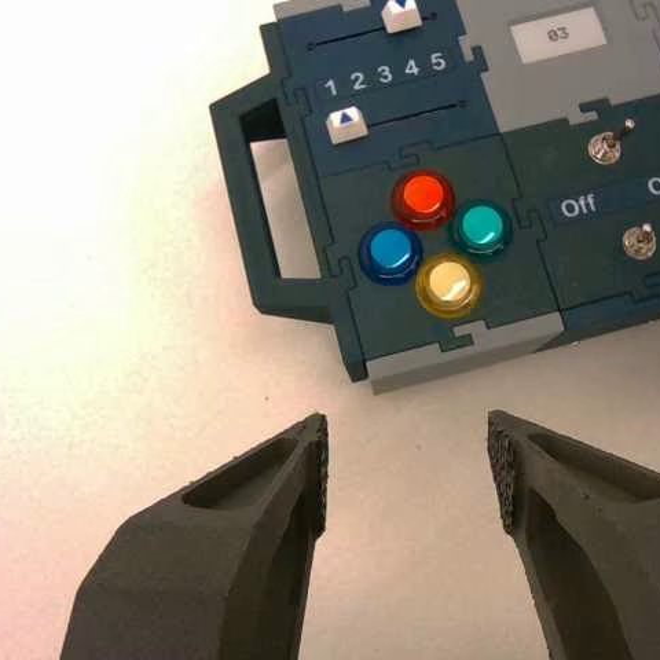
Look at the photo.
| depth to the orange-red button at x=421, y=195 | 30.3 cm |
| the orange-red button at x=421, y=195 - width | 3.2 cm |
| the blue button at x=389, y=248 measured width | 3.0 cm |
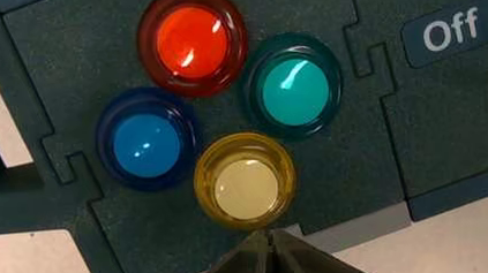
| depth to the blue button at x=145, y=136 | 15.0 cm |
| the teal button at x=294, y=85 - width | 2.0 cm |
